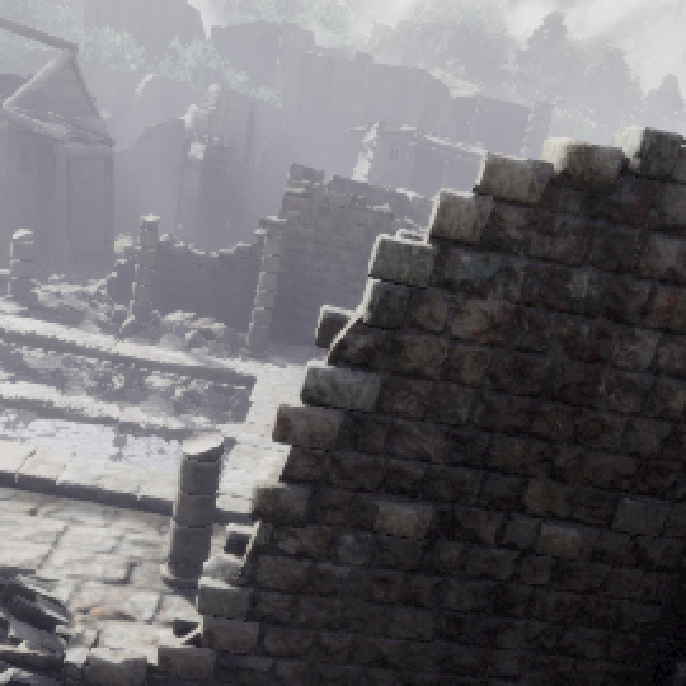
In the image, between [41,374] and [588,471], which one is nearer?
[588,471]

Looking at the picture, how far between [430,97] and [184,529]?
195 feet

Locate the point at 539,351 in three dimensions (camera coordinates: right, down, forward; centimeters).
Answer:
(186, 12, 775)

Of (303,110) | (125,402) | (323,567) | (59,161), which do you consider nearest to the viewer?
(323,567)

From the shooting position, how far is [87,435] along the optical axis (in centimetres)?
1722

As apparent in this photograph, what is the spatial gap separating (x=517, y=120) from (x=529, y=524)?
71043 mm

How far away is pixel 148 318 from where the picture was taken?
24.9 m

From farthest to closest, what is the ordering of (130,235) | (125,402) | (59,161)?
1. (130,235)
2. (59,161)
3. (125,402)

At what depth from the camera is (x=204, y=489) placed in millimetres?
11271

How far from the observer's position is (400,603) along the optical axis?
8365 millimetres

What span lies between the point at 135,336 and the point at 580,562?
1840 cm

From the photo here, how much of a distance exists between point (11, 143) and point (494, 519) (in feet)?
100

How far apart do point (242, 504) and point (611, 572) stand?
289 inches

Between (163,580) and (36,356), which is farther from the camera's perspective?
(36,356)

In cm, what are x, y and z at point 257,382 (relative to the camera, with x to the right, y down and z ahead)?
(-216, 115, 2137)

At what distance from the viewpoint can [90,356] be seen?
21.9m

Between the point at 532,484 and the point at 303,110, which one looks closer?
the point at 532,484

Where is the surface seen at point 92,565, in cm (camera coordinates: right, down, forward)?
(-366, 327, 1167)

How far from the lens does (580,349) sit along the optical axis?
25.4ft

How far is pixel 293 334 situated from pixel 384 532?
784 inches

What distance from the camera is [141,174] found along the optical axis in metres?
50.6

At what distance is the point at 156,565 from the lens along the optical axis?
39.5 feet

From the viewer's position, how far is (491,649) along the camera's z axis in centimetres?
853
